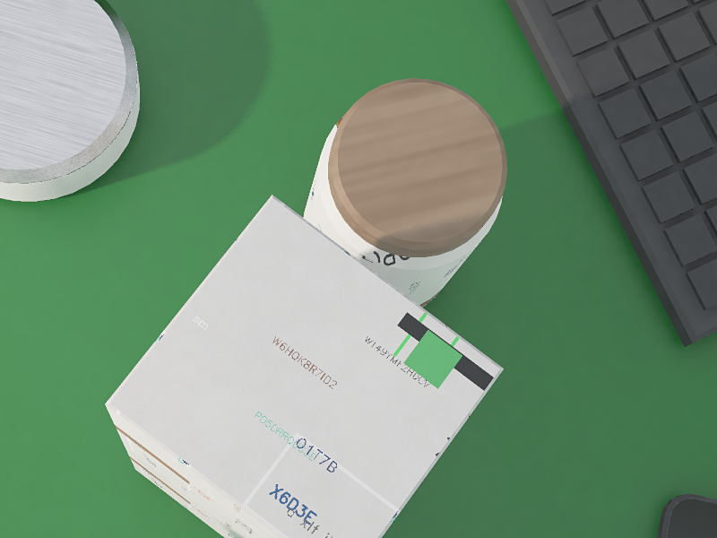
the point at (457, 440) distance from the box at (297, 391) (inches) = 8
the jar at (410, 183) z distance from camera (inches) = 19
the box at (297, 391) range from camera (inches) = 15
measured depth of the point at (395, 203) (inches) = 19
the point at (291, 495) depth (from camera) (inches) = 14
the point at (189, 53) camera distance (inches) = 24
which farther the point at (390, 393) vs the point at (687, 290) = point at (687, 290)
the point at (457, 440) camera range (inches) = 23
